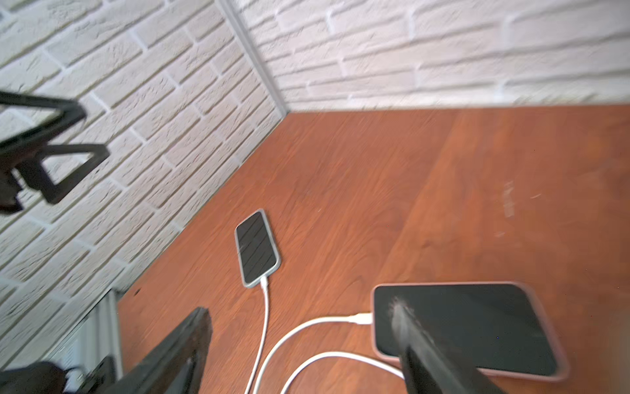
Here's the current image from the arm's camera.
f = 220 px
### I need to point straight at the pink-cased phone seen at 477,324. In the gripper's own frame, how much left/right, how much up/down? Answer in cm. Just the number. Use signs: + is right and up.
(16.8, -11.5)

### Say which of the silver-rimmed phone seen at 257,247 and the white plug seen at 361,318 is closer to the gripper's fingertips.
white plug

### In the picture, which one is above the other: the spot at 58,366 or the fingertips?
the fingertips

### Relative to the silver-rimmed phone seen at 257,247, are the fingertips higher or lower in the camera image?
lower

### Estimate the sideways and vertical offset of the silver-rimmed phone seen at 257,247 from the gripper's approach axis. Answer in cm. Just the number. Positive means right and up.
(-9.3, -18.9)

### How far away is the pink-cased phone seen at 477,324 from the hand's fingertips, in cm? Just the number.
21.8

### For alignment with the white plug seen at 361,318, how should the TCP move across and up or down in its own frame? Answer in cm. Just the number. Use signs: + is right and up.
(6.8, -15.9)

